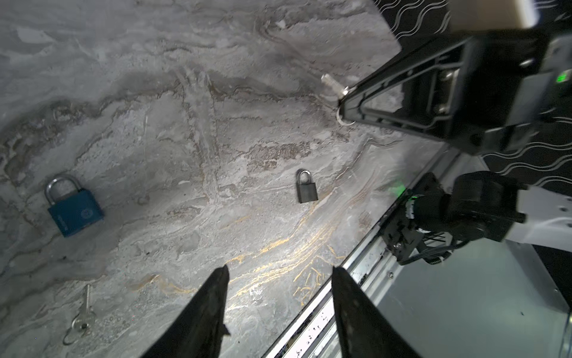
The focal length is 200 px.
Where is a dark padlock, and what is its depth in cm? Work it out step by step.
Location: (76, 211)
Edge pixels: (55, 177), (84, 227)
Size in pixels = √((84 − 55)² + (227 − 177)²) = 58 px
True size ≈ 6.7 cm
Distance = focal length × true size / size in pixels = 200 × 6.7 / 58 = 23.1 cm
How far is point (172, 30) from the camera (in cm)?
31.3
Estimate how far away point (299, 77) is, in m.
0.380
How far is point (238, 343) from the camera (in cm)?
26.1
